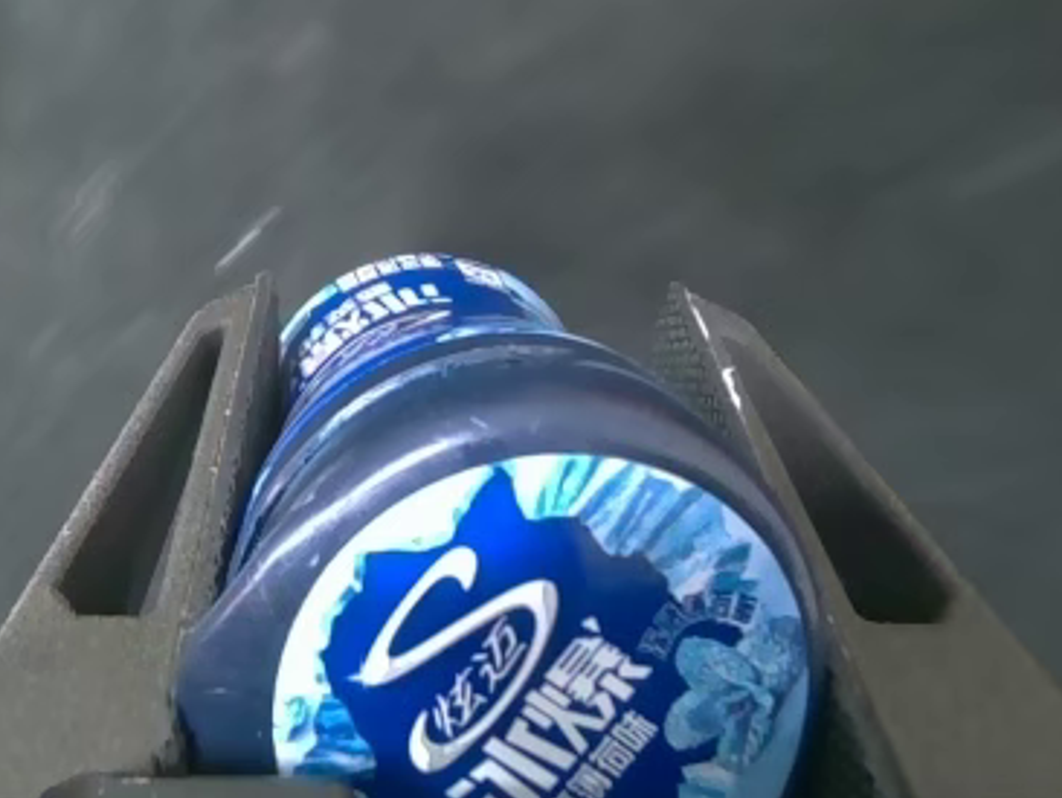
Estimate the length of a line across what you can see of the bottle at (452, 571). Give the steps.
Actual size ~ 4.7 cm
Edges: (249, 507), (813, 685)
Size in the image = sqrt((813 - 249)**2 + (685 - 507)**2) = 591 px
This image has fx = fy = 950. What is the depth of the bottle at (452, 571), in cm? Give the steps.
Distance from the camera = focal length * actual size / size in the image = 950 * 4.7 / 591 = 7.6 cm
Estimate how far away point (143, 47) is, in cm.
16.8
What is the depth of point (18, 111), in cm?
17.1
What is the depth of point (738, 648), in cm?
7.0
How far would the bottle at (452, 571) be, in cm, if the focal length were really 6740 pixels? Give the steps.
Distance from the camera = focal length * actual size / size in the image = 6740 * 4.7 / 591 = 53.6 cm
